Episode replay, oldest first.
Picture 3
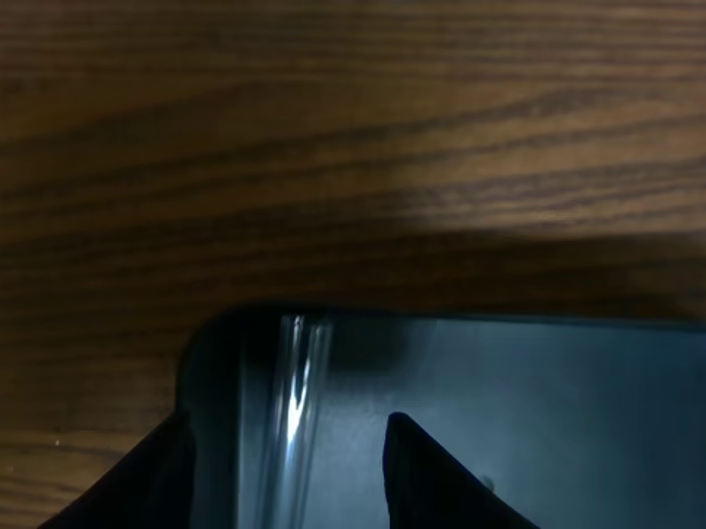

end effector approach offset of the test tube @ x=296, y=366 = 58 mm
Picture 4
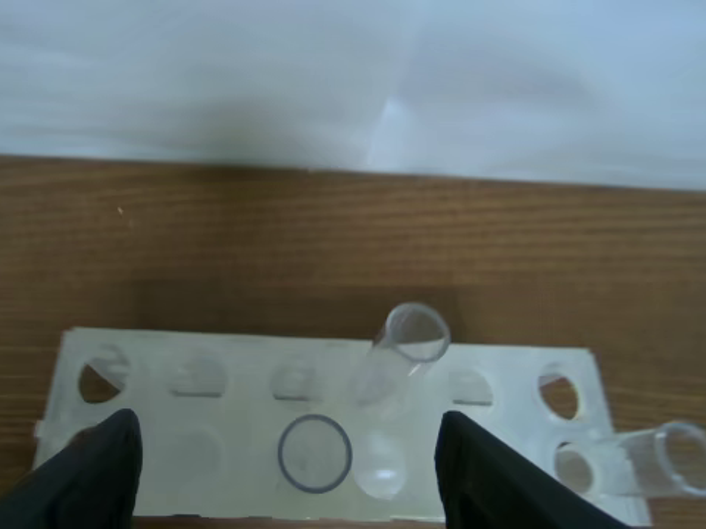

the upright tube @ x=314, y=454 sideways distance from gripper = Right by 7 mm
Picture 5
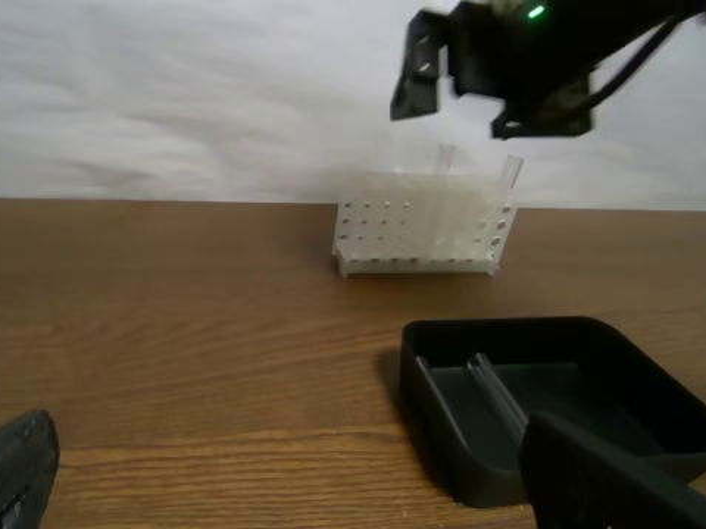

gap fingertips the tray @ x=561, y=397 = 347 mm
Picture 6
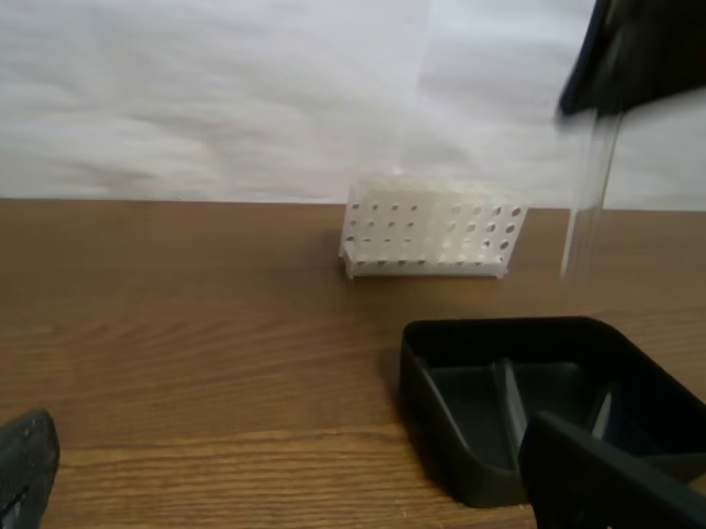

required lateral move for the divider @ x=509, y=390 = Right
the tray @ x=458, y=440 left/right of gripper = Right
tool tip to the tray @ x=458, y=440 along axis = 133 mm
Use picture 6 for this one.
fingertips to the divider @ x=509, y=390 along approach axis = 214 mm
